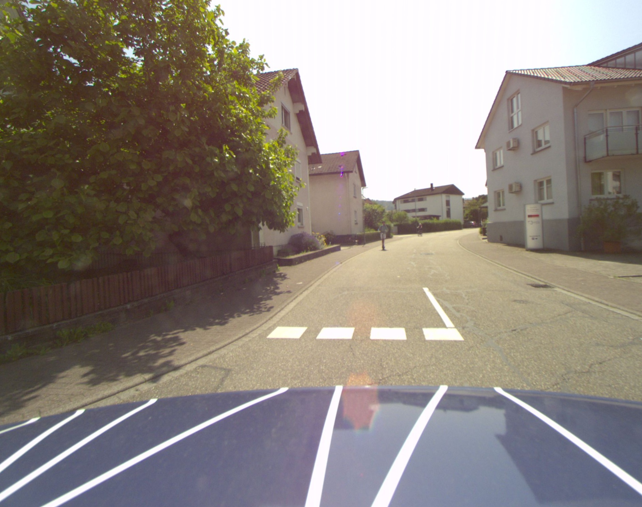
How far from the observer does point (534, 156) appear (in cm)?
1534

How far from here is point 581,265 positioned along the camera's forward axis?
1063 cm

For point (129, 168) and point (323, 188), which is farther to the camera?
point (323, 188)

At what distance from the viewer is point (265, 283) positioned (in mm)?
9563

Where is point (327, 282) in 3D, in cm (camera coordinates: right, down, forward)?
(25, 88, 965)

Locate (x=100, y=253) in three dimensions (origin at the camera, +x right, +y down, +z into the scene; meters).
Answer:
(-4.02, -0.02, 5.95)

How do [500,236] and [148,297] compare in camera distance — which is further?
[500,236]

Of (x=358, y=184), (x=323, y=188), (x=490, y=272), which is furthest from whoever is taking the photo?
(x=358, y=184)

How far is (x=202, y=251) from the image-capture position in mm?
13157

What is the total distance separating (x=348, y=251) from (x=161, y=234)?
15.9 metres

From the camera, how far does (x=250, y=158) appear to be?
24.5ft

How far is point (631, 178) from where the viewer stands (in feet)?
41.8

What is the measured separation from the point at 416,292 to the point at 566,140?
11653 millimetres

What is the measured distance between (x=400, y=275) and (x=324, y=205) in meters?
19.7

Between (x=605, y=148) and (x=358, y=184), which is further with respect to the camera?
(x=358, y=184)

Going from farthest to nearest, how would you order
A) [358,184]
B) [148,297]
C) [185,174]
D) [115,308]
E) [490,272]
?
[358,184] > [490,272] > [185,174] > [148,297] > [115,308]

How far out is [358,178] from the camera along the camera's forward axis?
33342mm

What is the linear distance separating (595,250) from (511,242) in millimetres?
5380

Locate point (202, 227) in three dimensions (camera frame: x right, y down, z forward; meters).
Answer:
(-2.63, -0.60, 7.06)

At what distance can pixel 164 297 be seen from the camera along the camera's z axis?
6281 millimetres

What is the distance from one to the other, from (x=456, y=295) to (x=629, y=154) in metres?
11.3

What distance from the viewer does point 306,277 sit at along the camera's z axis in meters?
10.5

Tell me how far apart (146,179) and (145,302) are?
239cm
